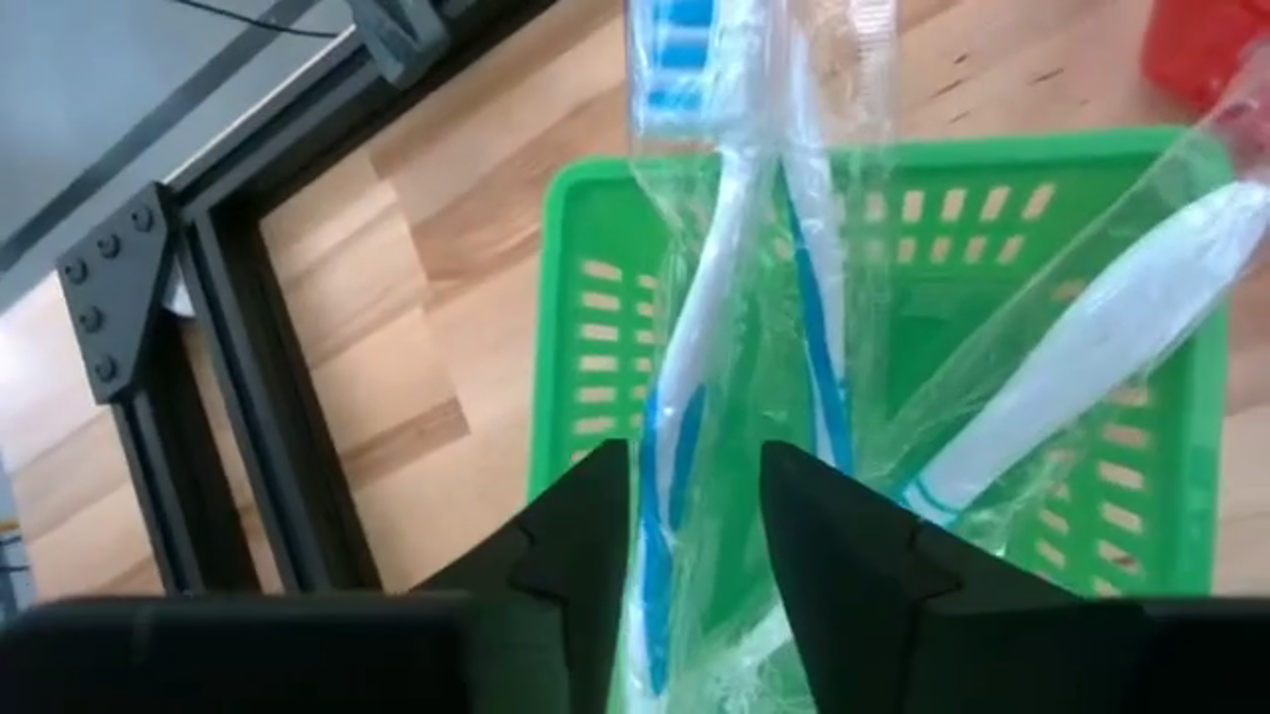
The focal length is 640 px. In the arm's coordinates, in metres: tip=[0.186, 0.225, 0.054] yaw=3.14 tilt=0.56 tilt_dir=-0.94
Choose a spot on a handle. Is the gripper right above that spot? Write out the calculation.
Handle: pixel (683, 429)
Spot straight below the gripper: (699, 475)
Offset right in the image ≈ -0.001 m
Offset up in the image ≈ 0.008 m
Image right, in the arm's axes = (cos(yaw), sin(yaw)) = (cos(3.14), sin(3.14)) = (-1.000, 0.002)
Image up, in the arm's axes = (-sin(yaw), cos(yaw)) = (-0.002, -1.000)
Move = offset right · image right + offset up · image up = -0.001 · (-1.000, 0.002) + 0.008 · (-0.002, -1.000) = (0.001, -0.008) m
Target = tip + move = (0.186, 0.225) + (0.001, -0.008) = (0.187, 0.217) m
Distance to move = √(0.001² + (-0.008)²) = 0.008 m
Lined up (within 0.02 m)? 0.008 < 0.02, so yes
